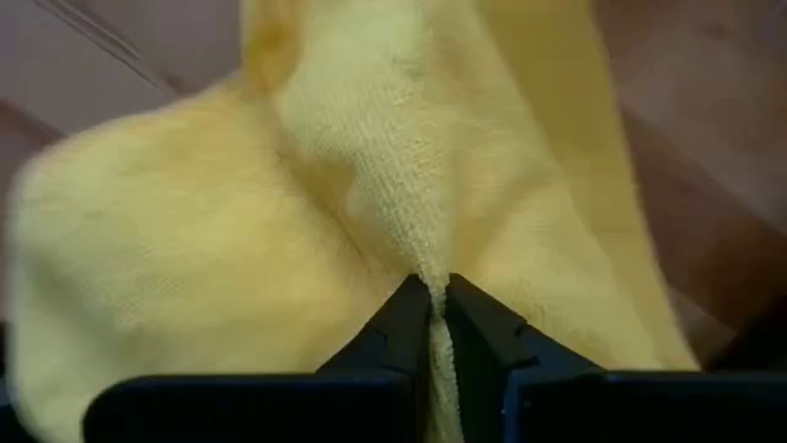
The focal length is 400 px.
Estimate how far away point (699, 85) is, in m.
0.15
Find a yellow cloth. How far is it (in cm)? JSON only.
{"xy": [402, 148], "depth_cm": 10.6}
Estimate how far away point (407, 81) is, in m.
0.11
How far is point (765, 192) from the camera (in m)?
0.17
